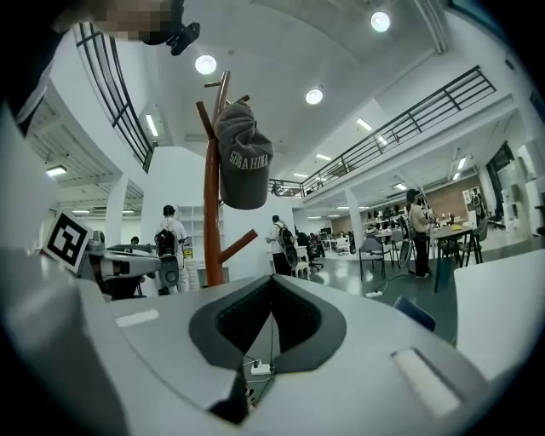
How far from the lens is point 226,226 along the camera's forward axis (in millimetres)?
2841

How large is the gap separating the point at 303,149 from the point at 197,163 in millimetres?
4524

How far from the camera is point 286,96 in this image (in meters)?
3.21

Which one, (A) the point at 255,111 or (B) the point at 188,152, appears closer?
(B) the point at 188,152

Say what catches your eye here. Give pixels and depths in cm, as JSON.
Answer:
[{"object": "cap", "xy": [243, 157], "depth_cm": 22.7}]

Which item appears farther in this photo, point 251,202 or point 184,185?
point 184,185

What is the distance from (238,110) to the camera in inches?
8.60

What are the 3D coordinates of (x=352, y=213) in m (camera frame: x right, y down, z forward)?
(2.393, -0.031, 3.543)

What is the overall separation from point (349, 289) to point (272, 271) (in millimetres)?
1839

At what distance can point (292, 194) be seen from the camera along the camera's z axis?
5700 millimetres

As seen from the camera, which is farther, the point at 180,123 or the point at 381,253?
the point at 180,123

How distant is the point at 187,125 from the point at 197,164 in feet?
9.46

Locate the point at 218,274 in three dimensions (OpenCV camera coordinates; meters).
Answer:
(-0.106, 0.117, 0.227)

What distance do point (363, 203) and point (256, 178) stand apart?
5.31 m

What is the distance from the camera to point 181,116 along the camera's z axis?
3.47 metres

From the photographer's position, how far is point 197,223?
259.3 centimetres

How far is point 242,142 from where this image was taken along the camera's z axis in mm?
218

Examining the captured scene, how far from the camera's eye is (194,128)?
4143 millimetres
